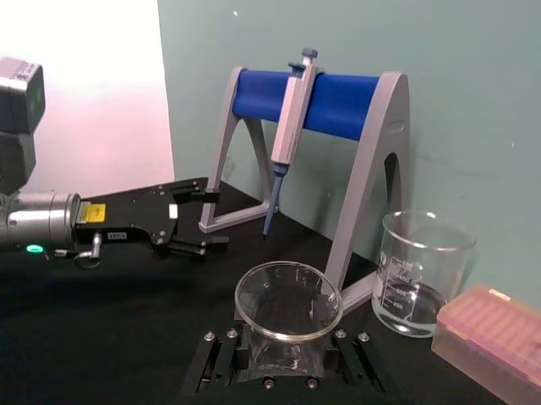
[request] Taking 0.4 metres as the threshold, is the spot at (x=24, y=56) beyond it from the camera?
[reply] Yes.
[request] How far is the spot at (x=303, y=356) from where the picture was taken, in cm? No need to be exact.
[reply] 15
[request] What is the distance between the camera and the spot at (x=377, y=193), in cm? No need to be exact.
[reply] 48
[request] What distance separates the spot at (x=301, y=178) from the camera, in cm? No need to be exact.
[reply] 61
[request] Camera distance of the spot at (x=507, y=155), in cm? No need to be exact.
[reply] 34
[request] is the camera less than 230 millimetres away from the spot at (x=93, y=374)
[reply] No.
